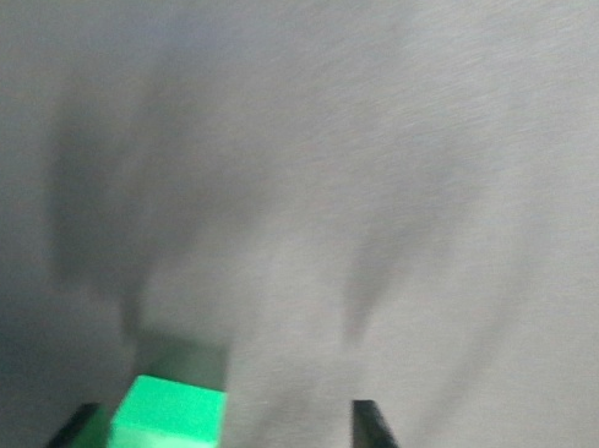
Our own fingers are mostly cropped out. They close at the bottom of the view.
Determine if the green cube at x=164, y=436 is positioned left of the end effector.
Yes

